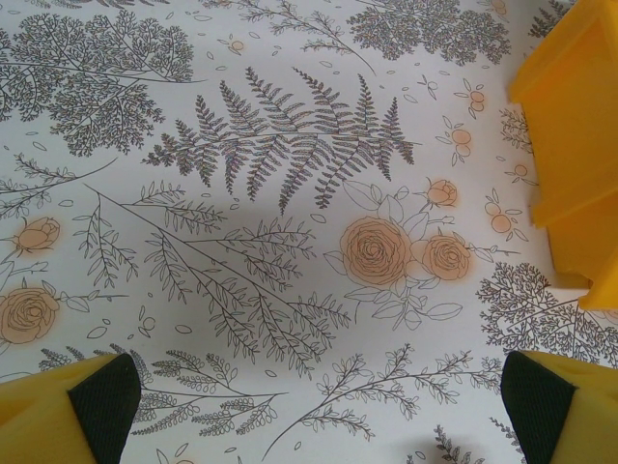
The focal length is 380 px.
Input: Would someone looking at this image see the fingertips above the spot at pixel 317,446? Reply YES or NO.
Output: YES.
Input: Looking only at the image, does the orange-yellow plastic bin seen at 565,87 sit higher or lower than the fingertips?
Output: In the image, the orange-yellow plastic bin seen at 565,87 appears higher than the fingertips.
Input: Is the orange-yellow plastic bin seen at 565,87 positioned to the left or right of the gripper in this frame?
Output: Right, judging by the image.
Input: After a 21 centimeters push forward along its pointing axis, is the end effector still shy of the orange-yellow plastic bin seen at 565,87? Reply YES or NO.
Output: NO
